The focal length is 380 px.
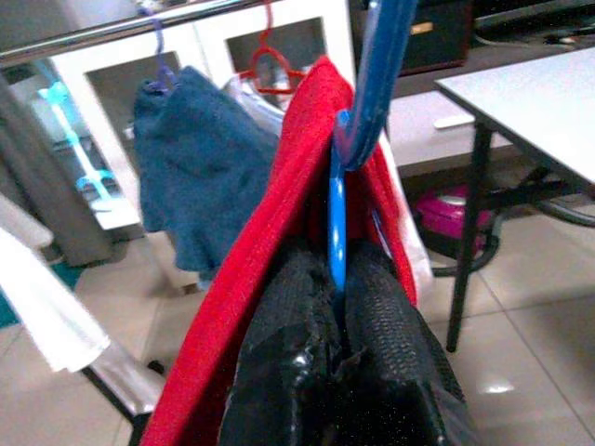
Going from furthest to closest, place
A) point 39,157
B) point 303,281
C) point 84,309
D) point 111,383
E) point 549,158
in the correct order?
point 39,157, point 111,383, point 84,309, point 549,158, point 303,281

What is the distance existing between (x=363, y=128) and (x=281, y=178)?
0.026 meters

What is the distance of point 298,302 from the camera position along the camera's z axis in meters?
0.064

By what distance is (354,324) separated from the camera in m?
0.063

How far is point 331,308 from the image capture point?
6.6 cm

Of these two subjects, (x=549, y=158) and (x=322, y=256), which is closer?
(x=322, y=256)

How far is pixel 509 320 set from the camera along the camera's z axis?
950 millimetres

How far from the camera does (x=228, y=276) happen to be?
0.261 ft

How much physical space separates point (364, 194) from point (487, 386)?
950 millimetres

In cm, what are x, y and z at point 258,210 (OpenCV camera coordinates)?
(-0.8, -0.2, 8.3)

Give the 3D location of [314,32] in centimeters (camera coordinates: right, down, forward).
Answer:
(4.8, -43.9, 86.3)

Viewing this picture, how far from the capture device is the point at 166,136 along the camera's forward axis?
1.557ft

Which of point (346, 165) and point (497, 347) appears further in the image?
point (497, 347)

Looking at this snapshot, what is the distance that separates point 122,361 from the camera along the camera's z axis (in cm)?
73.5

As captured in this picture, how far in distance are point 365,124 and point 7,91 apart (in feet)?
4.790

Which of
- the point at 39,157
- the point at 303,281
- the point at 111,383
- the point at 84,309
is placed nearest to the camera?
the point at 303,281

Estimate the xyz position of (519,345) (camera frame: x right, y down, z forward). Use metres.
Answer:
(0.550, 0.306, 0.896)

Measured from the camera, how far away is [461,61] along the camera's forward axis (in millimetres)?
929

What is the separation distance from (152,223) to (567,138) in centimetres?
60.1

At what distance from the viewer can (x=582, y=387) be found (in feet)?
2.641

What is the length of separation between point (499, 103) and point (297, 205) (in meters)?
0.553

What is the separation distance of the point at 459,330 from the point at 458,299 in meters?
0.103

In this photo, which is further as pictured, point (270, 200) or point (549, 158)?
point (549, 158)
